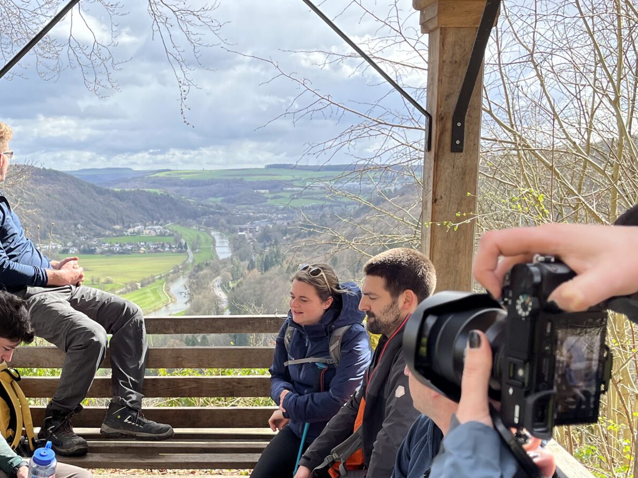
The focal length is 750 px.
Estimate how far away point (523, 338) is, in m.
0.886
